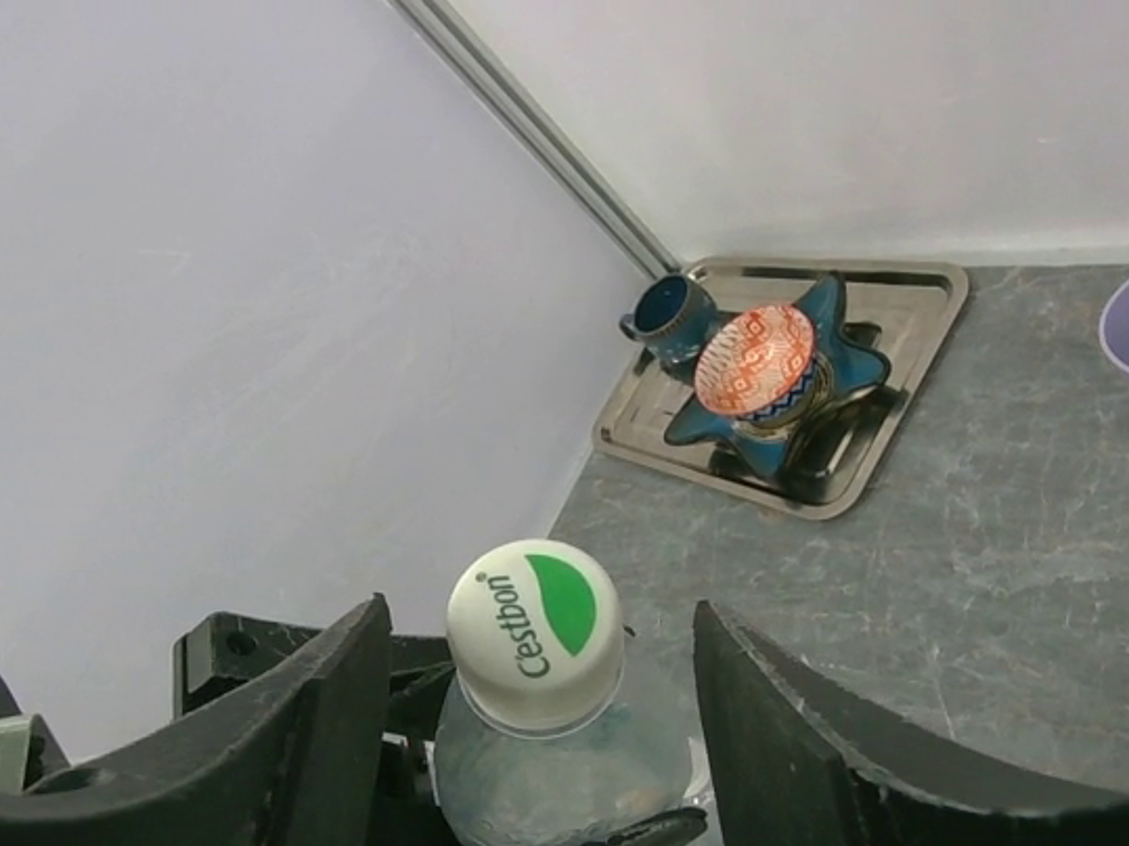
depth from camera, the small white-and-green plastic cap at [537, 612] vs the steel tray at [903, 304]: closer
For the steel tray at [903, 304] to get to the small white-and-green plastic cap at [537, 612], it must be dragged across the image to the left.
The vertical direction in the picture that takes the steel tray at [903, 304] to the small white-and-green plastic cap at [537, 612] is down.
